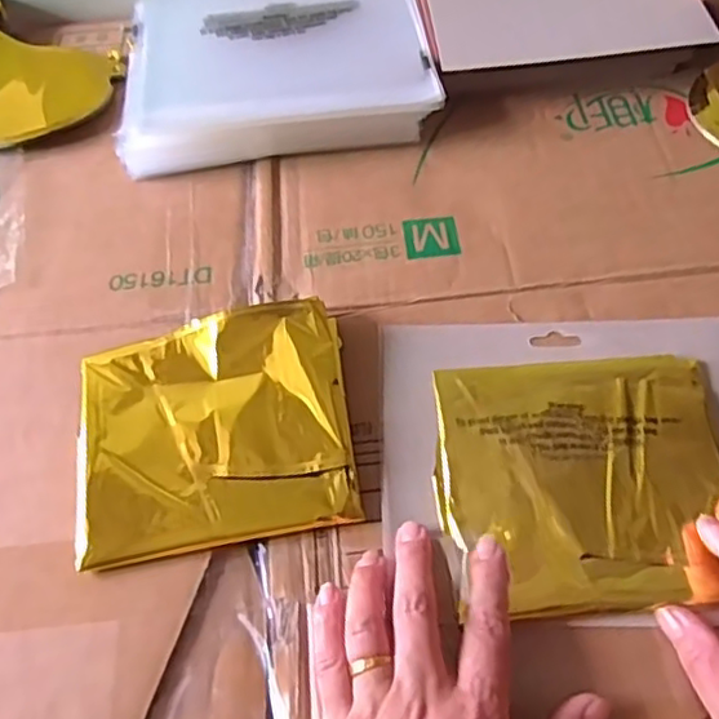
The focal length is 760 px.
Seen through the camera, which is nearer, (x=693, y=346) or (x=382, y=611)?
(x=382, y=611)

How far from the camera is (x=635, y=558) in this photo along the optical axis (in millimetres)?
358

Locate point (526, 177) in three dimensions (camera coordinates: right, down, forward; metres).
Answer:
(0.112, -0.123, 0.503)

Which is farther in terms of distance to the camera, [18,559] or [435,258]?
[435,258]

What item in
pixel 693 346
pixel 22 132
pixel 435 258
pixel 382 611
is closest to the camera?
pixel 382 611

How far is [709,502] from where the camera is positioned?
14.71 inches

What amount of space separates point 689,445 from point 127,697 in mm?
298

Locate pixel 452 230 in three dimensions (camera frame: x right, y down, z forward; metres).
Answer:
(0.060, -0.083, 0.480)

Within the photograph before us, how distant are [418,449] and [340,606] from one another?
91mm

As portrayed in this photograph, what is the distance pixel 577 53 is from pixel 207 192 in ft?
0.945

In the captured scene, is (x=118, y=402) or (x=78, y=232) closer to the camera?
(x=118, y=402)

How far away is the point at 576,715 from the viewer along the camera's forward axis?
32.0 cm

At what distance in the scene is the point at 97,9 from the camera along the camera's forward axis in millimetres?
664

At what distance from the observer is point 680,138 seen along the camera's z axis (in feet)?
1.685

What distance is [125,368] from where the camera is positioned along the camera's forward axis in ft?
1.404

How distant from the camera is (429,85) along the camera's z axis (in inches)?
20.14

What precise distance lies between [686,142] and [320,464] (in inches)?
13.43

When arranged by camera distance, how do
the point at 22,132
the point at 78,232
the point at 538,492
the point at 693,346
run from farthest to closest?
the point at 22,132, the point at 78,232, the point at 693,346, the point at 538,492

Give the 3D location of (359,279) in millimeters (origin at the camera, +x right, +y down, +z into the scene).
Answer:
(0, -49, 464)

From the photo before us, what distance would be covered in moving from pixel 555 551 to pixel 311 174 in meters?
0.299

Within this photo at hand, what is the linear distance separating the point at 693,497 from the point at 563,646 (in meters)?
0.099

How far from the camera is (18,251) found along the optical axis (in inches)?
19.96

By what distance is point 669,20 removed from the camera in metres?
0.534
